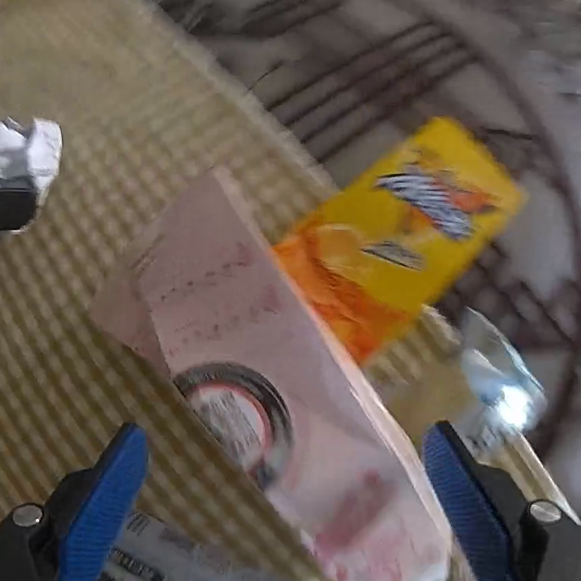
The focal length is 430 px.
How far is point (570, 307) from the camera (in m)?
0.207
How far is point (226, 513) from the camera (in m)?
0.172
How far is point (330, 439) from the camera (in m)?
0.119
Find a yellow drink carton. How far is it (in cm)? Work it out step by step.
Location: (379, 251)
Opposite edges: (359, 177), (448, 287)
Apparent size = sqrt((448 - 359)**2 + (287 - 177)**2) = 141 px
Actual size ~ 5.7 cm
Distance from the camera = focal length * actual size / apparent size = 430 * 5.7 / 141 = 17.4 cm
